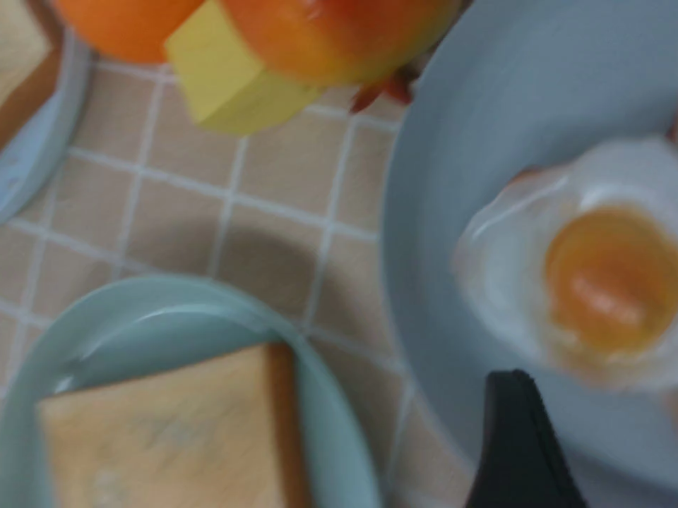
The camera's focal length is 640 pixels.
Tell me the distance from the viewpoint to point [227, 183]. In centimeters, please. 26.7 centimeters
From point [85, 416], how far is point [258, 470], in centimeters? 8.6 centimeters
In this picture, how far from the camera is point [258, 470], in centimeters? 22.8 centimeters
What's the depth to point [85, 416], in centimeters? 26.9 centimeters
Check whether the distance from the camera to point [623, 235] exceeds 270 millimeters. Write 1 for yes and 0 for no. 0
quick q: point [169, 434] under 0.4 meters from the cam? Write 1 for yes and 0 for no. 1
